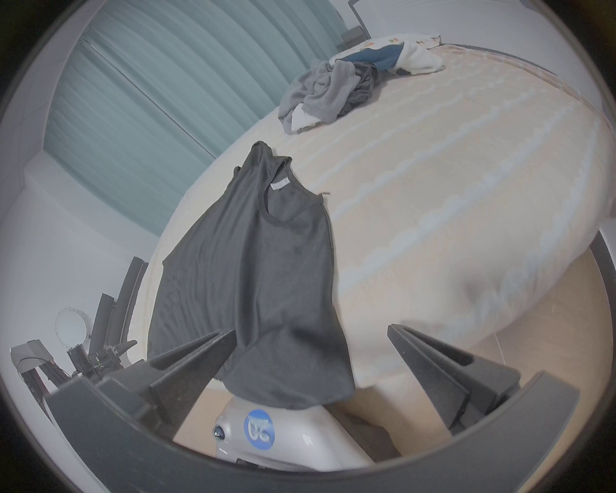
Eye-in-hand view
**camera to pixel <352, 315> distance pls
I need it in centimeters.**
12.4 centimetres

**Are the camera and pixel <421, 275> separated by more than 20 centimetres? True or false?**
false

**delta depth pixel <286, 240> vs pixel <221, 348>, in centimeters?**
12.9 centimetres

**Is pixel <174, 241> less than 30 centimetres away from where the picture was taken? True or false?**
false

